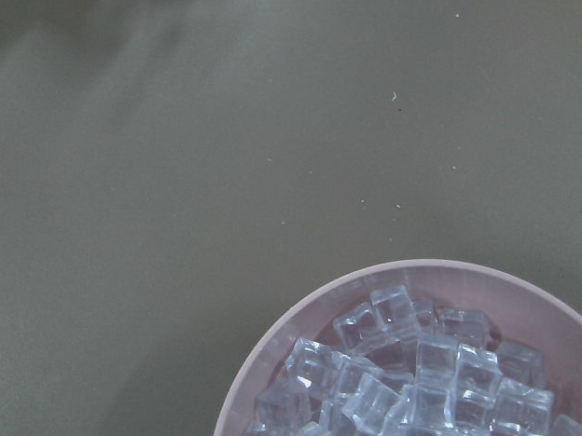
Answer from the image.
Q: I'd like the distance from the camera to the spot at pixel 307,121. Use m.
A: It's roughly 0.325 m from the lens.
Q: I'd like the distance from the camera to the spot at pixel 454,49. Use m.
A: It's roughly 0.332 m from the lens.
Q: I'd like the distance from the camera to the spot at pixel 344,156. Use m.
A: It's roughly 0.318 m from the lens.
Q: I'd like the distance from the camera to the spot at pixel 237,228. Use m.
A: It's roughly 0.309 m from the lens.
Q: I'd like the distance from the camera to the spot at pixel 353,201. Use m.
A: It's roughly 0.309 m from the lens.
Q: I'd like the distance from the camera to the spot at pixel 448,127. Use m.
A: It's roughly 0.318 m from the lens.
